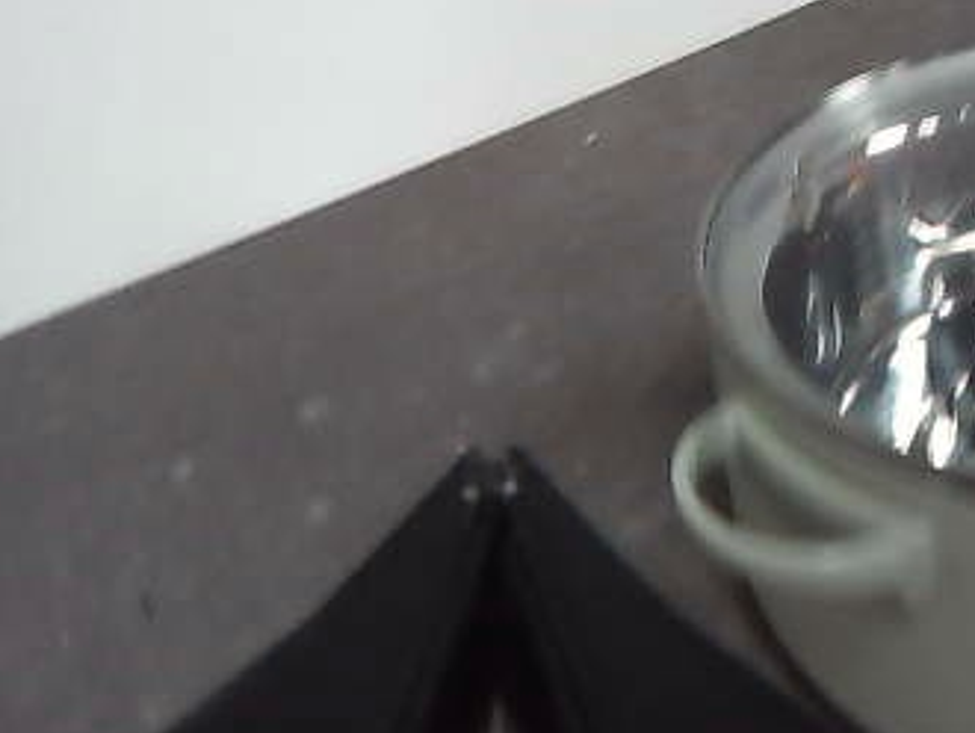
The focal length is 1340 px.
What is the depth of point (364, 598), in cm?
9.8
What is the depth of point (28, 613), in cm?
55.2
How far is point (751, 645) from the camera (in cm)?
44.8
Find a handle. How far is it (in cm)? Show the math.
Location: (887, 554)
Edges: (674, 451), (913, 599)
Span in pixels = √((913 − 674)² + (599 − 451)²) = 281 px
Actual span ≈ 6.8 cm
Depth = focal length × actual span / span in pixels = 1340 × 6.8 / 281 = 32.4 cm
